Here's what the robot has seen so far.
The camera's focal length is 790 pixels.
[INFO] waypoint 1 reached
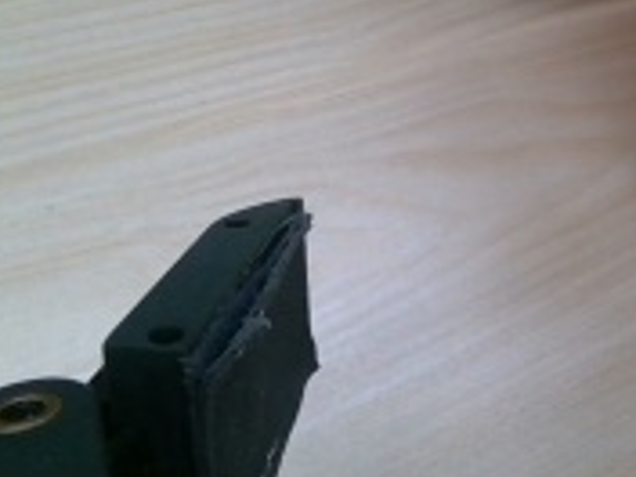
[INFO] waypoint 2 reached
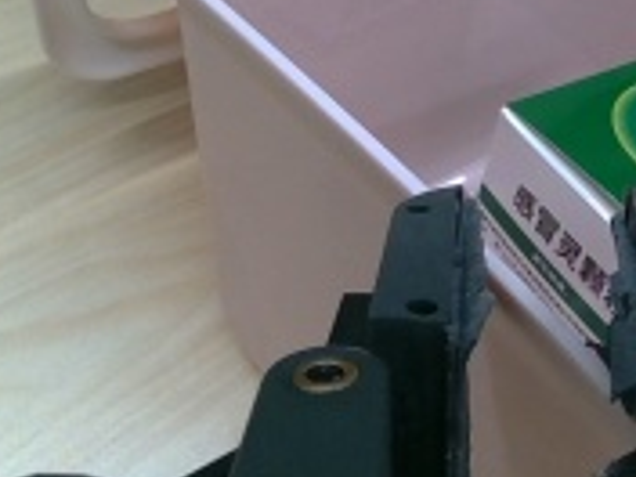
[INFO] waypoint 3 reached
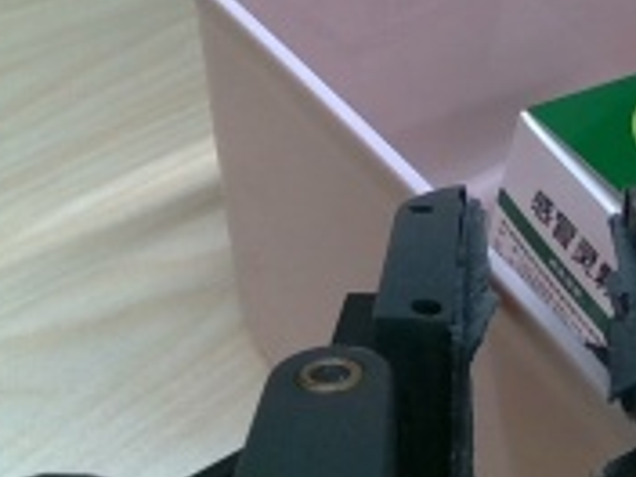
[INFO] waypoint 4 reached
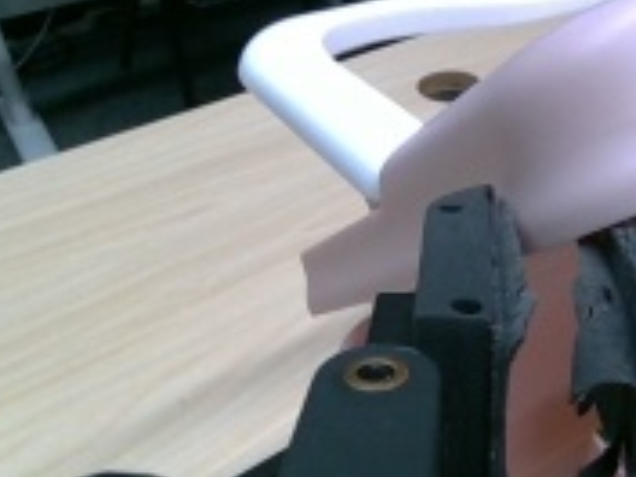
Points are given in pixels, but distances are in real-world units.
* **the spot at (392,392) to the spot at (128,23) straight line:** 175.6 cm
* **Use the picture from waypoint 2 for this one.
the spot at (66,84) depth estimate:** 31.8 cm
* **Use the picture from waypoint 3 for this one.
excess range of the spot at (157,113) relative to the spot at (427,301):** 23.2 cm
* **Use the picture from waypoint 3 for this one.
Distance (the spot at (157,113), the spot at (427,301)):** 24.7 cm
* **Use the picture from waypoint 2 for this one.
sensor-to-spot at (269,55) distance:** 12.4 cm
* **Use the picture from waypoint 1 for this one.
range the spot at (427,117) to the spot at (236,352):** 14.8 cm
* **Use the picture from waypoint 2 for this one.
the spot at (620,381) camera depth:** 7.7 cm
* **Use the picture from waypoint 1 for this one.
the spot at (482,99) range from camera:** 21.8 cm
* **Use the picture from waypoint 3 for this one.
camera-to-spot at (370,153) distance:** 10.7 cm
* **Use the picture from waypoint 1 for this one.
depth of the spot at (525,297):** 18.1 cm
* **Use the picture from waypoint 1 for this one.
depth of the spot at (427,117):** 21.4 cm
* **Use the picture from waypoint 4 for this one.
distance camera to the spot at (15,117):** 171.8 cm
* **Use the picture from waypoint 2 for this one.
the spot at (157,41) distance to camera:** 28.7 cm
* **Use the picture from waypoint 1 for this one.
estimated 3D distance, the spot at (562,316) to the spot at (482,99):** 7.1 cm
